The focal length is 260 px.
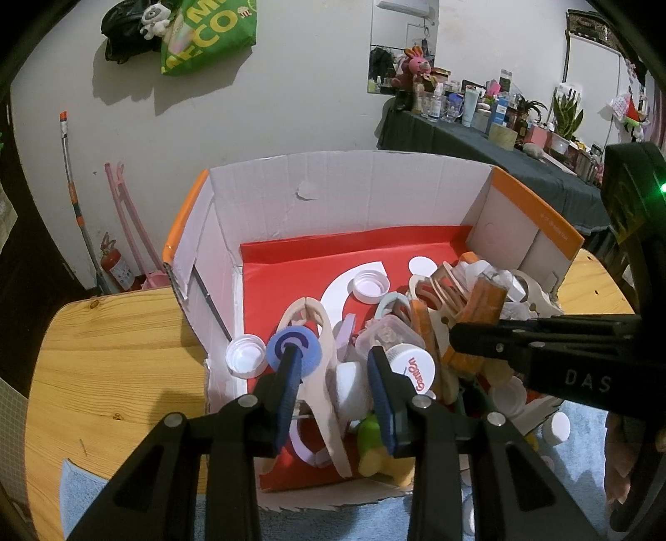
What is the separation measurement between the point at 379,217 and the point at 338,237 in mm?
44

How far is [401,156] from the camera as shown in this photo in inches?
7.61

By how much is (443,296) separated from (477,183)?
13.8 centimetres

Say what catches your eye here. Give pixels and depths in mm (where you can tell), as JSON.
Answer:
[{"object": "blue towel", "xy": [83, 490]}, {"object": "round wooden table", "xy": [104, 354]}, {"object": "beige peg", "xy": [321, 378], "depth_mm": 129}, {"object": "white cap", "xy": [352, 387], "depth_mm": 110}, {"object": "blue cap", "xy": [311, 352], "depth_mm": 131}, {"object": "cluttered dark side table", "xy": [478, 137], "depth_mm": 601}]

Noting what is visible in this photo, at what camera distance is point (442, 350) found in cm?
16.9

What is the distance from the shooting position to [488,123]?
26.53 inches

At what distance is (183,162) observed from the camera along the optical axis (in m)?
0.805

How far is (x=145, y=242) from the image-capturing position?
98.3 cm

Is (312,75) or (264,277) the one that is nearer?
(264,277)

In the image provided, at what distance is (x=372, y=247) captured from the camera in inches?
10.16

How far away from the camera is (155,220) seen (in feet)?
3.072

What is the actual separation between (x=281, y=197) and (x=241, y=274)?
8.3 centimetres

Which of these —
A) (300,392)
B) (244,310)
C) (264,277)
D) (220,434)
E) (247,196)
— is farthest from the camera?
(264,277)

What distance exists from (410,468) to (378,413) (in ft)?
0.159

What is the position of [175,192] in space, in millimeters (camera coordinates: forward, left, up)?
(884, 677, 412)

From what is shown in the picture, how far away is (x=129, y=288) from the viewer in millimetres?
1049

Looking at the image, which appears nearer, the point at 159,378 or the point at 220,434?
the point at 220,434

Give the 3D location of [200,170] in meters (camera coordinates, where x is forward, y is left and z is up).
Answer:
(0.859, 0.541, 0.481)
